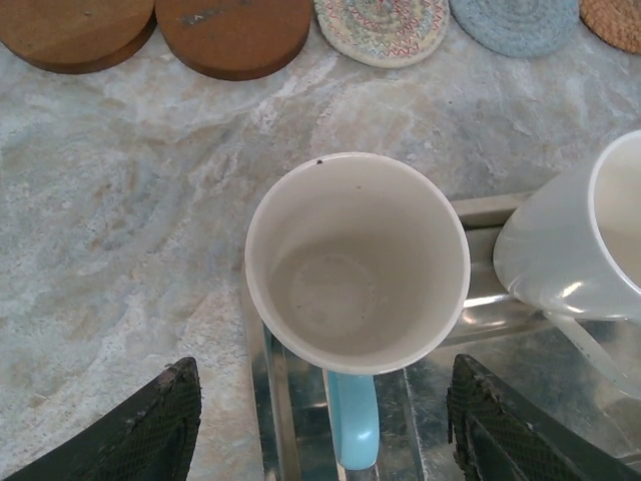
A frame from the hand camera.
(1) If the blue-handled cup @ x=358, y=263 were turned to face the white cup @ x=571, y=235, would it be facing to the left or right in the photo? Return JSON.
Solution: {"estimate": "right"}
(2) If the white cup @ x=571, y=235 were perfectly sharp in this shot, would any blur on the blue-handled cup @ x=358, y=263 come from it being in front of the focus or behind the focus? Return JSON.
Solution: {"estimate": "behind the focus"}
(3) Once the image is turned upside down by a half-turn rotation, is the blue-handled cup @ x=358, y=263 on the right or left of the white cup @ x=571, y=235? Return JSON.
Solution: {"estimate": "right"}
(4) If a robot cleared objects in order of distance from the camera, farthest first, would the white cup @ x=571, y=235 be cleared before the blue-handled cup @ x=358, y=263? Return JSON.
Solution: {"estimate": "no"}
